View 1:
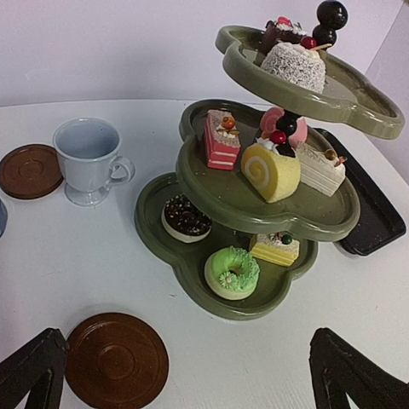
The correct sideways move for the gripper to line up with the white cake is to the right.
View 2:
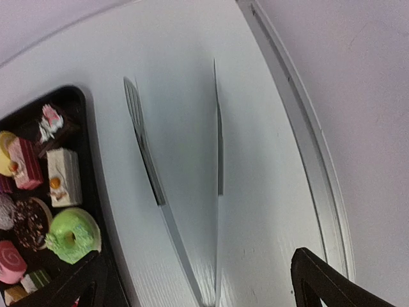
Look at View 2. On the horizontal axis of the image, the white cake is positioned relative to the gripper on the left.
